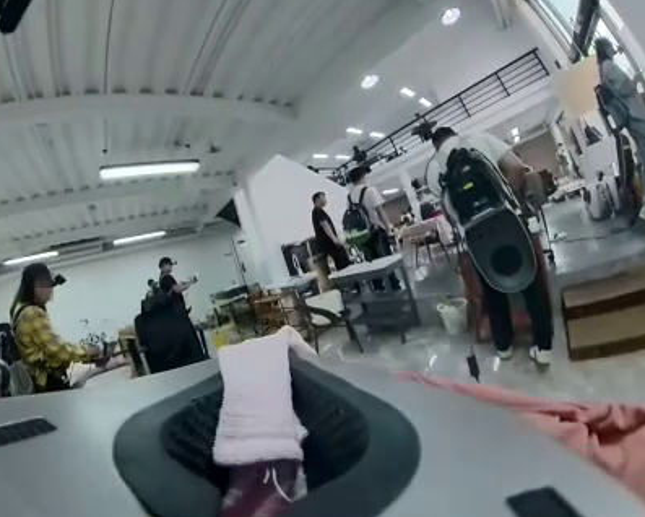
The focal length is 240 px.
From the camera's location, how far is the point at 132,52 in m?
1.14

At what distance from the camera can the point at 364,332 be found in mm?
3031

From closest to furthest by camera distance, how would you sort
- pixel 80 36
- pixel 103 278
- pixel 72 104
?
1. pixel 80 36
2. pixel 72 104
3. pixel 103 278

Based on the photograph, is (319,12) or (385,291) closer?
(319,12)

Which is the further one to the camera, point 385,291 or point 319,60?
point 385,291

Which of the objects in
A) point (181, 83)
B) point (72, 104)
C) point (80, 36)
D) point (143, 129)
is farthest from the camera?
point (143, 129)

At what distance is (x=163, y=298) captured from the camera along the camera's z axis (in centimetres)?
229.1

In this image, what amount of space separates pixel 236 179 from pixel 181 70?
8.592 feet

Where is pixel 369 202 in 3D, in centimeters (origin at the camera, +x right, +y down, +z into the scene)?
(54.9, -63.1, 278.0)

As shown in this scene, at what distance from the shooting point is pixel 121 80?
1317 millimetres

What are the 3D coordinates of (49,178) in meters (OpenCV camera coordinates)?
(-3.398, -0.951, 1.831)

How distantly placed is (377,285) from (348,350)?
0.89 meters

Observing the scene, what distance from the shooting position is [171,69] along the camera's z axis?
4.899 feet

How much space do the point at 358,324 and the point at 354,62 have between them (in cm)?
298.8

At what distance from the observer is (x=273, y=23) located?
1490mm

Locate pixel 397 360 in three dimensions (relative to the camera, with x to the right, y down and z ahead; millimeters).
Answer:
(695, 925, 2204)

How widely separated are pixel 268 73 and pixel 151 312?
2820 millimetres

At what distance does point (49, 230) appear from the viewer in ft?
9.49

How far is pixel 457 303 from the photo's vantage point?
233.9 centimetres

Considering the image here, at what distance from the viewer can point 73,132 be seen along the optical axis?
1.50m

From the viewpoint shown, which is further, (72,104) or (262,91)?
(262,91)

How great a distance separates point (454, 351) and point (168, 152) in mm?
3934

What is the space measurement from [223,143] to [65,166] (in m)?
2.16
